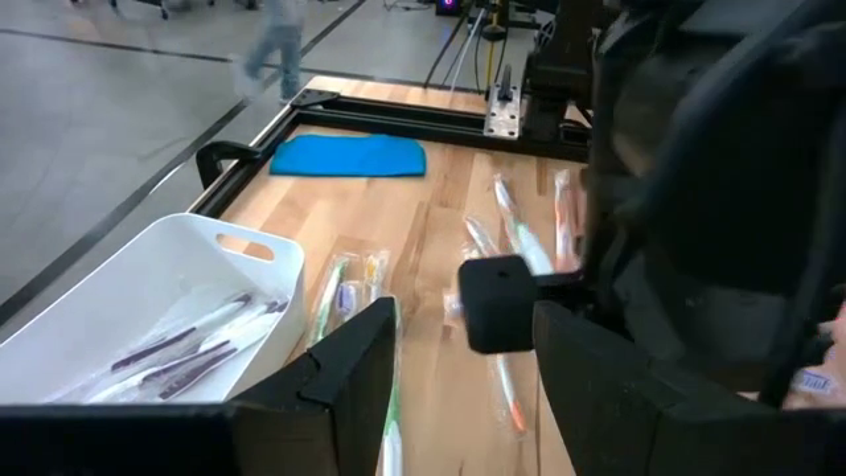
up-down alignment to the white bin at column 79, row 316, tool frame: down 10 centimeters
TCP to the white bin at column 79, row 316 along tool axis: 16 centimeters
fingertip-to-white bin at column 79, row 316 lateral offset: left 25 centimeters
